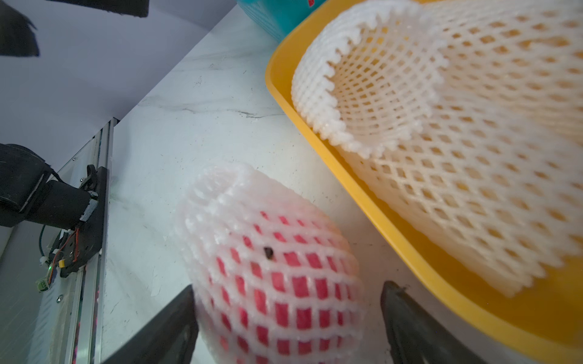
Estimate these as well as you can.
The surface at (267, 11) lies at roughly 0.189m from the camera.
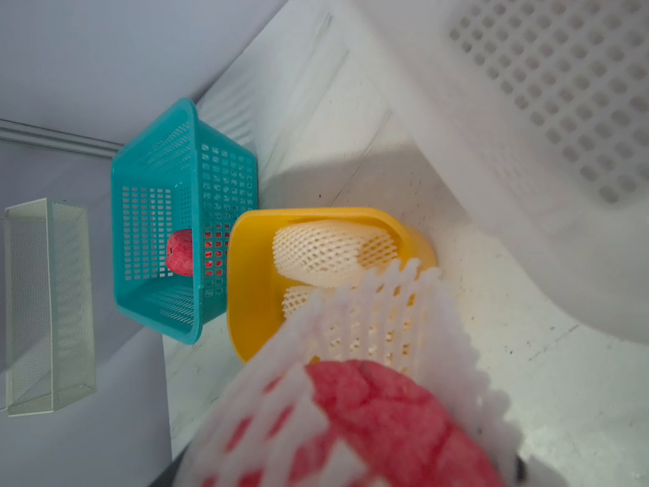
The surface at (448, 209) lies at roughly 0.224m from the camera.
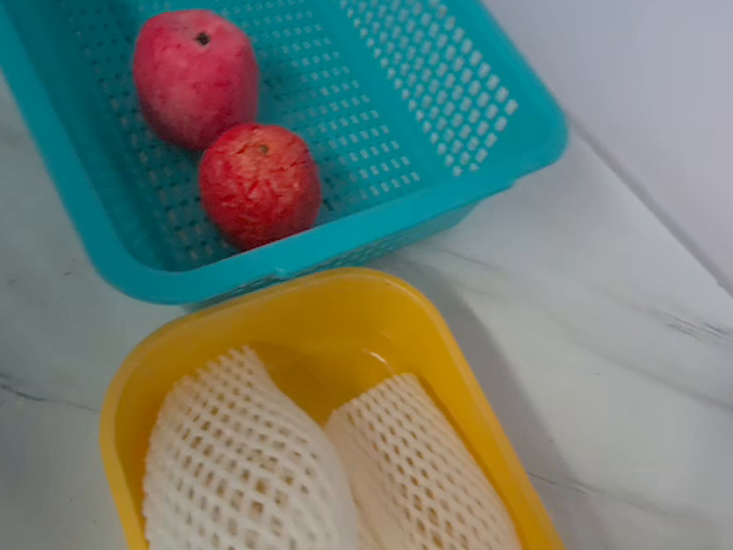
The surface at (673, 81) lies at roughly 0.433m from the camera.
